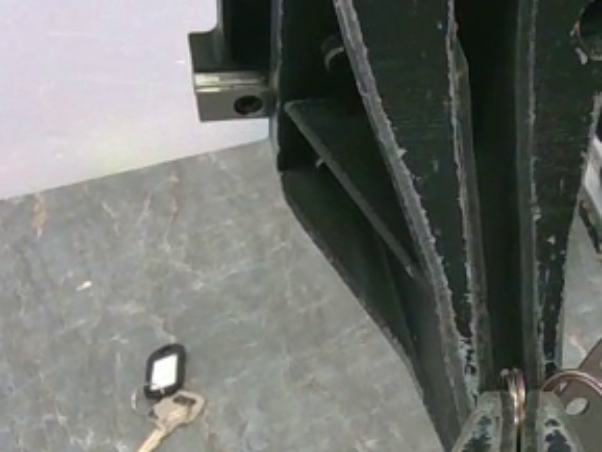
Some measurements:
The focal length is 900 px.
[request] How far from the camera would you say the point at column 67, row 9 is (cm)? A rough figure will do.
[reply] 75 cm
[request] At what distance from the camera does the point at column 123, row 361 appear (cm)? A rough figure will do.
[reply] 57 cm
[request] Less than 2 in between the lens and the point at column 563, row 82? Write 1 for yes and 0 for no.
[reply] 0
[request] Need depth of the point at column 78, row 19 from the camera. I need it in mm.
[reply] 751 mm
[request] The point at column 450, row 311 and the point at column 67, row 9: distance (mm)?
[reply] 653 mm
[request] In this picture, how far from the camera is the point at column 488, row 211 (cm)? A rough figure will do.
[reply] 15 cm
